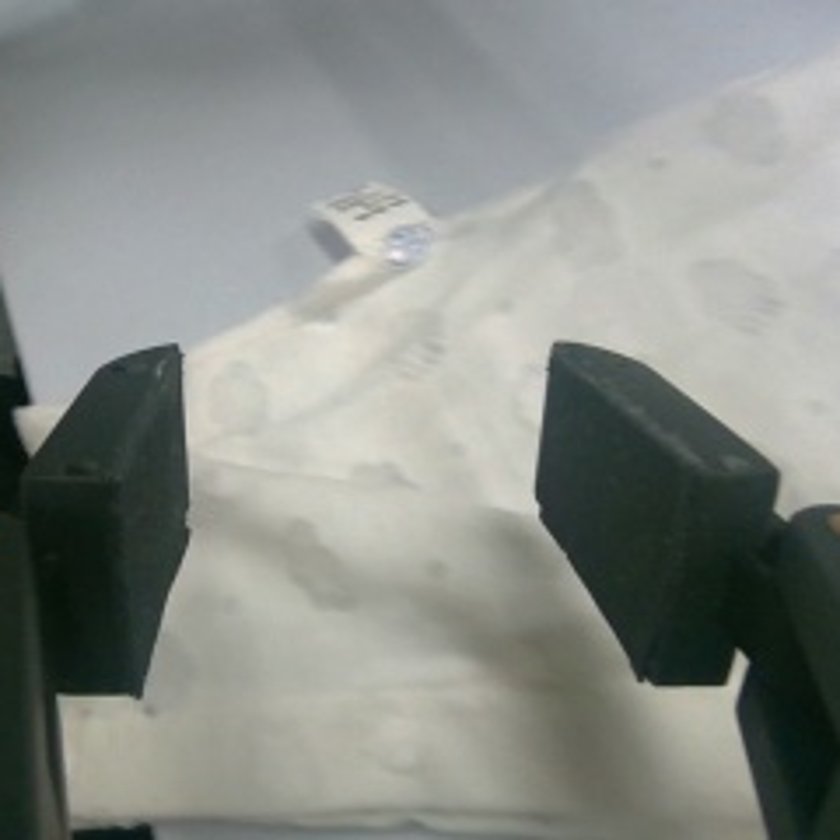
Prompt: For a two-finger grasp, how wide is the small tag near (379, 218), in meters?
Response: 0.019

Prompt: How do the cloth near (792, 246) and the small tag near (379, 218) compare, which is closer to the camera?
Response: cloth

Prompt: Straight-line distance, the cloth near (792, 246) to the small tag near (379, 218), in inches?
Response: 3.5

